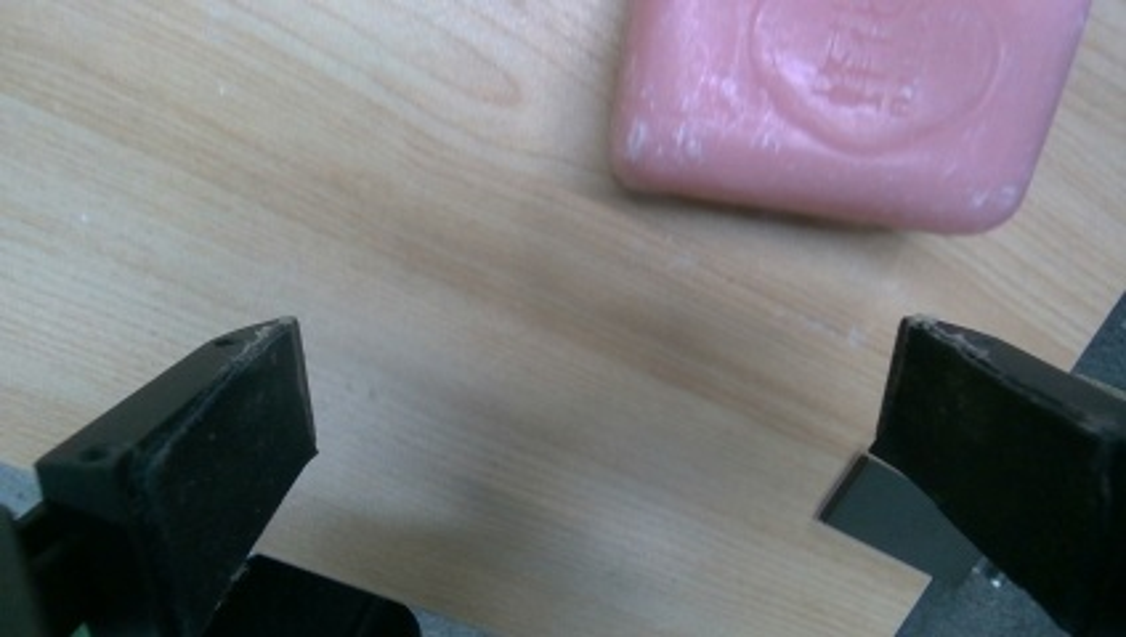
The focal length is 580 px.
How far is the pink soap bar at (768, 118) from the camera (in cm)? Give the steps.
Actual span ~ 7.4 cm
Edges: (612, 118), (1050, 118)
Span in pixels = 1050 - 612 = 438 px
Distance = focal length * actual span / span in pixels = 580 * 7.4 / 438 = 9.8 cm
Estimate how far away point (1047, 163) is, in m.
0.130
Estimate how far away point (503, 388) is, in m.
0.135
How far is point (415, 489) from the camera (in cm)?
14.0
